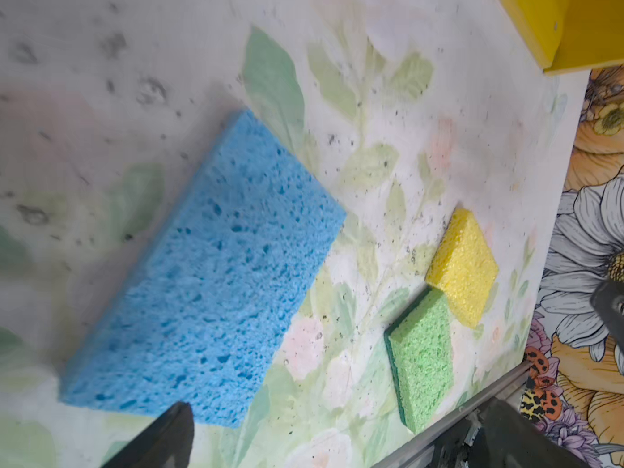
A rope from the camera is just long enough to reach the blue sponge @ (210, 278). Would it reach the green sponge @ (422, 358) too?
A) yes
B) no
B)
To measure how far the blue sponge @ (210, 278) is from the gripper, holding the tape's zero end at the blue sponge @ (210, 278), which way would the tape run as seen from the camera, right or left?
A) left
B) right
B)
In the camera image, the blue sponge @ (210, 278) is absent from which side of the green sponge @ (422, 358): left or right?
A) left
B) right
B)
Plotting raw top-origin pixel (x, y) centers on a standard y-up chart, which point sits nearer the chart's top, the green sponge @ (422, 358) or the blue sponge @ (210, 278)?
A) the blue sponge
B) the green sponge
B)
To bring the camera into contact with one of the green sponge @ (422, 358) or the blue sponge @ (210, 278), which needs less travel?
A) the blue sponge
B) the green sponge
A)
